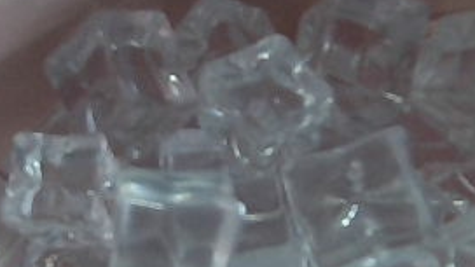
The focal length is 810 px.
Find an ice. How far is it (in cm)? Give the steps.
Pixel: (262, 102)
Edges: (204, 128), (321, 78)
Apparent span = √((321 - 204)² + (128 - 78)²) = 127 px
Real span ≈ 2.4 cm
Distance from the camera = focal length × real span / apparent span = 810 × 2.4 / 127 = 15.3 cm
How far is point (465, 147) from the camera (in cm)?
16.0
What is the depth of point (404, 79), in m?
0.159
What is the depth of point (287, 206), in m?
0.157
